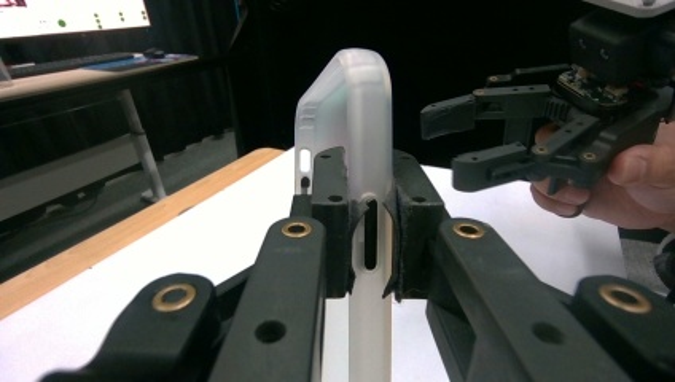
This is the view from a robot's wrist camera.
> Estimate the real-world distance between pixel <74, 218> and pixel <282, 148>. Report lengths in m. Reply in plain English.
About 1.144 metres, straight-line.
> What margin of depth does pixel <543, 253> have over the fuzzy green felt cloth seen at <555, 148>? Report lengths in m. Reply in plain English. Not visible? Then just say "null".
null
